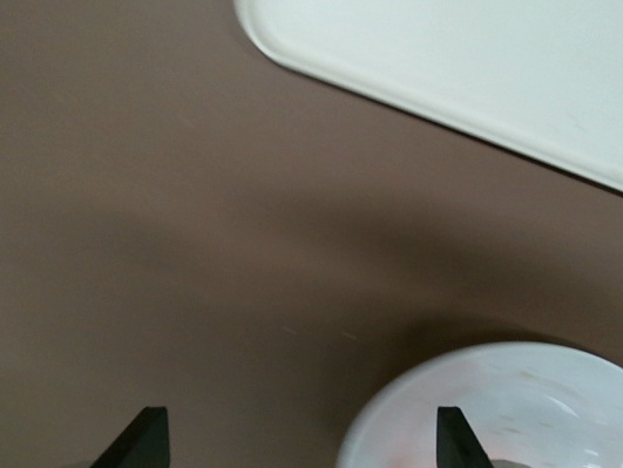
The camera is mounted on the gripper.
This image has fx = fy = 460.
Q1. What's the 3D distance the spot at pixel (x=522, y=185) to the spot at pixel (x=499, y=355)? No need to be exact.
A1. 107 millimetres

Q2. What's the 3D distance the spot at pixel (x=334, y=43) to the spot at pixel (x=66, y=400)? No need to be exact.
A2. 320 millimetres

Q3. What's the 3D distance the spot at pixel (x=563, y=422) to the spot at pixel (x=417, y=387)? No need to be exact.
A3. 105 millimetres

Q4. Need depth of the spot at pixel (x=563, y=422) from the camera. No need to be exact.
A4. 291 millimetres

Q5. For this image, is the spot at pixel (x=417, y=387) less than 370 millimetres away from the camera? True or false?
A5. True

